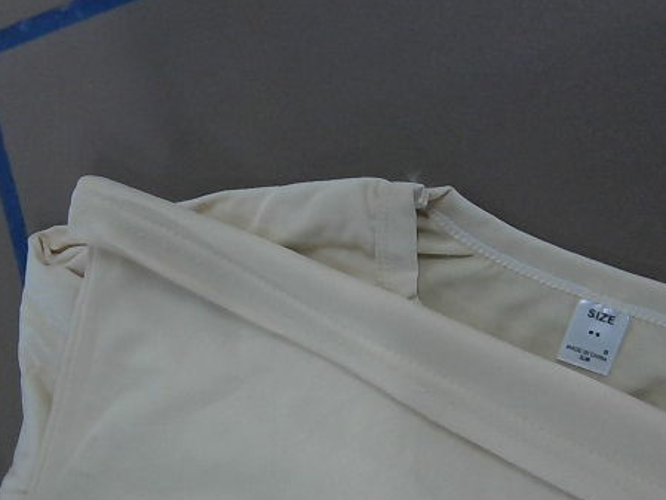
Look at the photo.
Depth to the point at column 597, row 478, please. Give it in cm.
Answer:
~26.4 cm.
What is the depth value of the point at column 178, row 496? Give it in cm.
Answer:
~31.4 cm.
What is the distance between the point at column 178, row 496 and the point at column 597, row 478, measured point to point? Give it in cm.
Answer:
~18.4 cm.
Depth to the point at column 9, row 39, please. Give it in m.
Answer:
~0.333 m.
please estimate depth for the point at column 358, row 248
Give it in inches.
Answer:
~11.4 in.
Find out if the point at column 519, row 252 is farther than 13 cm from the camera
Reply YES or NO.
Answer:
YES.
